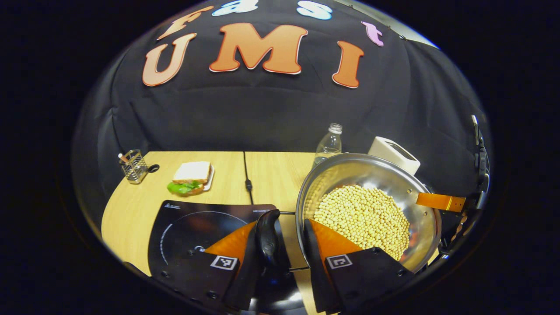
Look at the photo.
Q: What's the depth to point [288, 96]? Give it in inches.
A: 20.5
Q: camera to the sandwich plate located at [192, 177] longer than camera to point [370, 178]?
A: yes
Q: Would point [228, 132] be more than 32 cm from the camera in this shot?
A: yes
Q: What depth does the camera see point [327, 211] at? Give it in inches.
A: 6.9
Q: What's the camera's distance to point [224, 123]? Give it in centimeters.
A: 53.6
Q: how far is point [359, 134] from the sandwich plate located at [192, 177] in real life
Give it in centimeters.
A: 80.6
